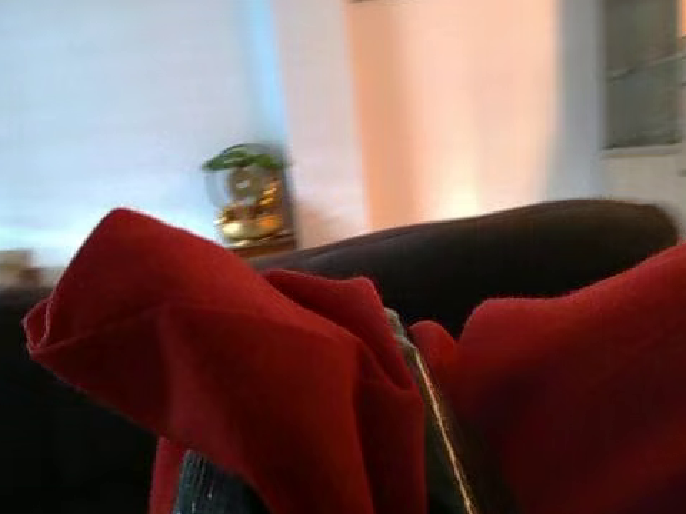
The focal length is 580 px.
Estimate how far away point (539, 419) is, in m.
0.077
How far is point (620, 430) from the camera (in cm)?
7.5
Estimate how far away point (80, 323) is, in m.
0.063
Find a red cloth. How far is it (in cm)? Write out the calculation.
Position in the image: (275, 373)
Edges: (50, 369), (423, 478)
Span in pixels = √((423 − 50)² + (478 − 369)²) = 389 px
Real span ≈ 4.1 cm
Distance = focal length × real span ÷ span in pixels = 580 × 4.1 ÷ 389 = 6.1 cm
